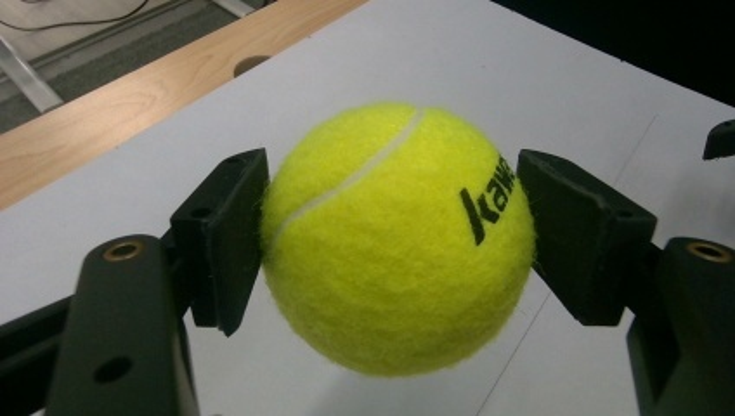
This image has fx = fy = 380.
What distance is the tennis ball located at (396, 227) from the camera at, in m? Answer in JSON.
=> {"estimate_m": 0.078}
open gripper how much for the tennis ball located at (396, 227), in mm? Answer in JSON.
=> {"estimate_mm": 67}
